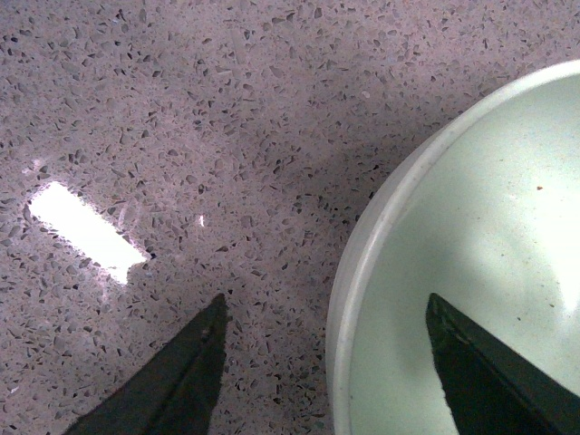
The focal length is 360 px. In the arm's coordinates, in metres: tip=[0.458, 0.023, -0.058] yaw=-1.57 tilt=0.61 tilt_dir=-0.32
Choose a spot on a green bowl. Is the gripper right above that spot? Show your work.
Green bowl: at (480, 236)
Where the gripper would land: (298, 291)
Offset right in the image ~ 0.066 m
Offset up in the image ~ 0.020 m
Image right, in the arm's axes = (cos(yaw), sin(yaw)) = (cos(-1.57), sin(-1.57)) = (0.001, -1.000)
Image up, in the arm's axes = (-sin(yaw), cos(yaw)) = (1.000, 0.001)
Move = offset right * image right + offset up * image up = 0.066 * (0.001, -1.000) + 0.020 * (1.000, 0.001) = (0.020, -0.066) m
Target = tip + move = (0.458, 0.023) + (0.020, -0.066) = (0.478, -0.043) m
Distance to move = sqrt(0.020**2 + (-0.066)**2) = 0.069 m
Lined up (within 0.02 m)? 0.069 >= 0.02, so no
